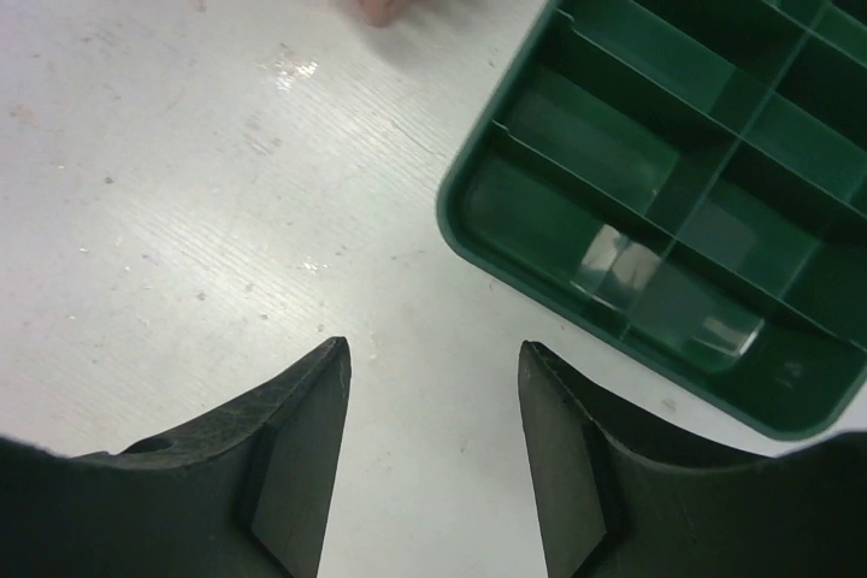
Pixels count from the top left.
The axial distance from the jaws to the green compartment tray @ (700, 186) is 136 millimetres.
Relative to the gripper, the green compartment tray @ (700, 186) is on the right.
